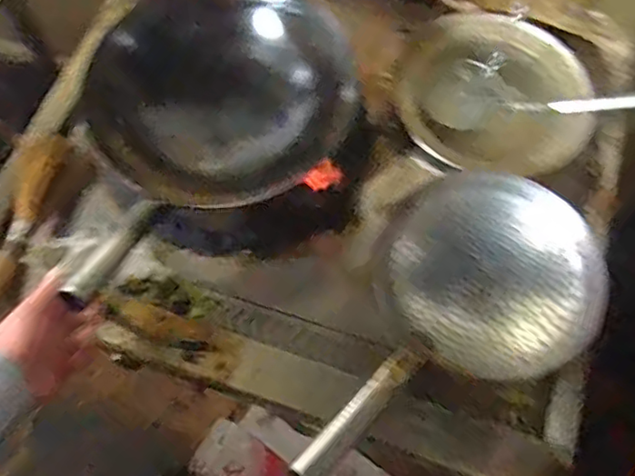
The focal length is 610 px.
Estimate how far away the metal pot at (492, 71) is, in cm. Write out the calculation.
Edge pixels: (393, 95), (595, 94)
Physical size ≈ 32.9 cm
Size in pixels = √((595 - 393)² + (95 - 94)²) = 202 px
Distance from the camera = focal length × physical size / size in pixels = 610 × 32.9 / 202 = 99.4 cm
